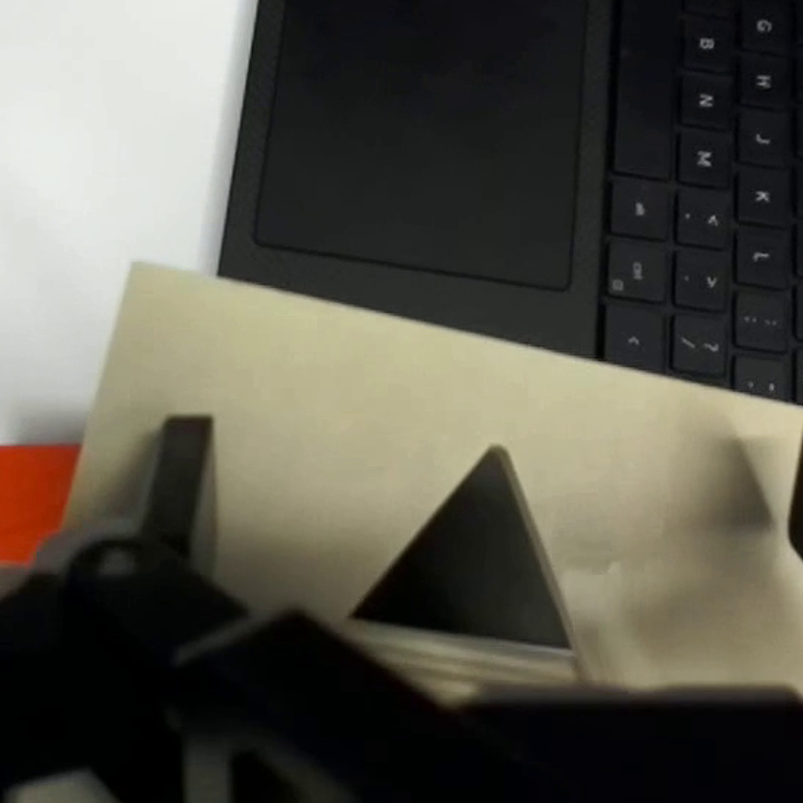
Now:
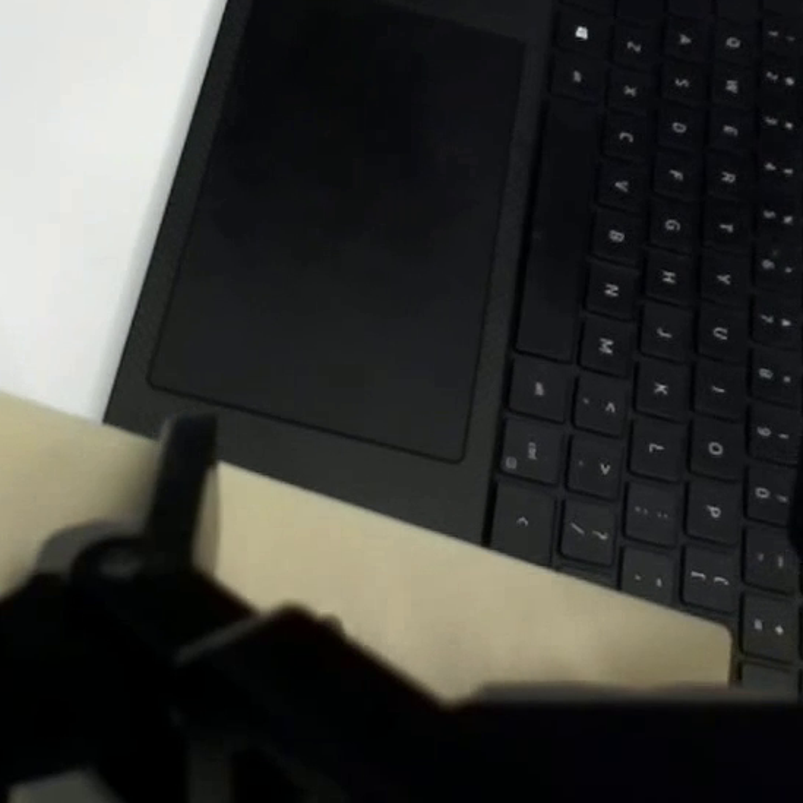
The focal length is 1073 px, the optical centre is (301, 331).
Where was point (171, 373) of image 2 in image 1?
[274, 230]
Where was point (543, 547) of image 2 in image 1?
[655, 364]
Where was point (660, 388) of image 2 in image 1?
[761, 196]
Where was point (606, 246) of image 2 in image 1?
[696, 55]
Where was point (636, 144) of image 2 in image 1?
out of view
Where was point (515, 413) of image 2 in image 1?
[617, 235]
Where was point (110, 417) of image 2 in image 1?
[224, 274]
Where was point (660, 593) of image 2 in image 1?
[773, 396]
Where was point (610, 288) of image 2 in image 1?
[704, 99]
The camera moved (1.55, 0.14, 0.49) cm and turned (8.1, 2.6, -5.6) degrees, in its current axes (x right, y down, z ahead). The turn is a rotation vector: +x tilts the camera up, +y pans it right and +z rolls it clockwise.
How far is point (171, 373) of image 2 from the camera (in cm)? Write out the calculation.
Match in image 1: (274, 230)
Lens distortion: small
Corrected for the turn = (274, 230) rotated by (-8.1, -2.6, 5.6) degrees = (228, 377)
Parallax in x = 228 − 171 = 57 px
Pixels from centre = 228 − 301 = -73 px
Depth = (focal length × move right − pixels from centre × move ahead) ÷ parallax = (1073 × 1.55 − (-73) × 0.49) ÷ 57 = (1663.15 − (-35.77)) ÷ 57 = 1698.92 ÷ 57 = 29.8 cm
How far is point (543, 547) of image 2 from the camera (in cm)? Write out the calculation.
Match in image 1: (655, 364)
Lens distortion: small
Corrected for the turn = (655, 364) rotated by (-8.1, -2.6, 5.6) degrees = (595, 548)
Parallax in x = 595 − 543 = 52 px
Pixels from centre = 595 − 301 = 294 px
Depth = (focal length × move right − pixels from centre × move ahead) ÷ parallax = (1073 × 1.55 − 294 × 0.49) ÷ 52 = (1663.15 − 144.06) ÷ 52 = 1519.09 ÷ 52 = 29.2 cm
